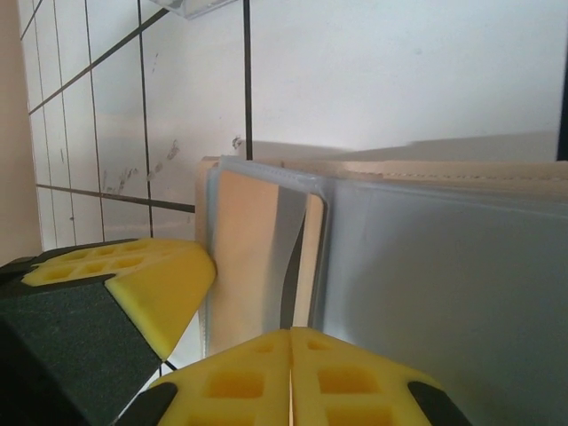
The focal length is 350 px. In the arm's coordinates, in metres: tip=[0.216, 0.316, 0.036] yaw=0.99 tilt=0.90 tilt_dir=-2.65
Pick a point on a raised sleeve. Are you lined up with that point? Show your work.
Raised sleeve: pixel (445, 293)
Going straight down, the gripper lands at: (330, 329)
Gap right in the image: about 0.035 m
Gap up in the image: about 0.018 m
Image right, in the arm's axes = (cos(yaw), sin(yaw)) = (cos(0.99), sin(0.99)) = (0.549, 0.836)
Image up, in the arm's axes = (-sin(yaw), cos(yaw)) = (-0.836, 0.549)
Move = gap right * image right + gap up * image up = 0.035 * (0.549, 0.836) + 0.018 * (-0.836, 0.549) = (0.004, 0.039) m
New position = tip + move = (0.216, 0.316) + (0.004, 0.039) = (0.220, 0.355) m
Length of the move = sqrt(0.004^2 + 0.039^2) = 0.039 m
Lined up (within 0.02 m)? 0.039 >= 0.02, so no
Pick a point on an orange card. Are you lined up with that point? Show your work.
Orange card: pixel (248, 257)
Going straight down, the gripper lands at: (330, 329)
Gap right in the image: about -0.038 m
Gap up in the image: about 0.017 m
Image right, in the arm's axes = (cos(yaw), sin(yaw)) = (cos(0.99), sin(0.99)) = (0.549, 0.836)
Image up, in the arm's axes = (-sin(yaw), cos(yaw)) = (-0.836, 0.549)
Move = gap right * image right + gap up * image up = -0.038 * (0.549, 0.836) + 0.017 * (-0.836, 0.549) = (-0.035, -0.022) m
New position = tip + move = (0.216, 0.316) + (-0.035, -0.022) = (0.181, 0.294) m
Length of the move = sqrt((-0.035)^2 + (-0.022)^2) = 0.041 m
Lined up (within 0.02 m)? 0.041 >= 0.02, so no
